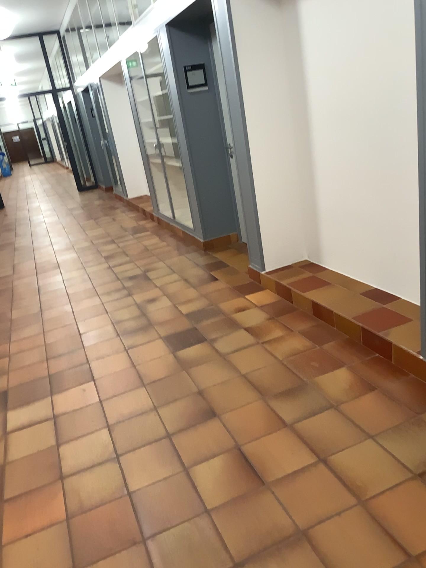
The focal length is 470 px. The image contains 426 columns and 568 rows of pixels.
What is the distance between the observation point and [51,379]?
2.93 meters

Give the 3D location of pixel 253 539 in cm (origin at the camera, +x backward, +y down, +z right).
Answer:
(-161, 89, 14)

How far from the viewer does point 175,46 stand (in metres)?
4.44

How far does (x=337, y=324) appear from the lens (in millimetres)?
2900

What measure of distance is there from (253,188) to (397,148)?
3.94 ft

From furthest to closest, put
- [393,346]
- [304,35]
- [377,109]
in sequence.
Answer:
[304,35]
[377,109]
[393,346]

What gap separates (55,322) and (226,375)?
1824 millimetres

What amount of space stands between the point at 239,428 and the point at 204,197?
3.11m

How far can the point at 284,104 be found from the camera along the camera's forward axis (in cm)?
341

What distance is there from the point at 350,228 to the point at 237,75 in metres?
1.31

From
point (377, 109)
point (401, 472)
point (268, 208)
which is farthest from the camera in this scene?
point (268, 208)

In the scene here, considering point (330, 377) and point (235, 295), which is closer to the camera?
point (330, 377)

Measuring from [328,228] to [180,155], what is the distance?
1950 mm

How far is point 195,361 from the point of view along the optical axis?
9.25 feet

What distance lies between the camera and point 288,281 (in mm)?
3516

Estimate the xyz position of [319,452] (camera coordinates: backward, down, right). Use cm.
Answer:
(-195, 72, 44)

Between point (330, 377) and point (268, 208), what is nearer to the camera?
point (330, 377)

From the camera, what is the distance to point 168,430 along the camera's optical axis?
7.41 feet

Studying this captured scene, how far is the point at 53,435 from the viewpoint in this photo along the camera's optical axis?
7.81 feet

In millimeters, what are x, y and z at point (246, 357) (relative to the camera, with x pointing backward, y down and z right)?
(-2768, 466, 202)

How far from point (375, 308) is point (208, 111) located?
279cm

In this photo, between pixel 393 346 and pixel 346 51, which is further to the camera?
pixel 346 51

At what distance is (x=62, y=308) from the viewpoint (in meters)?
4.10
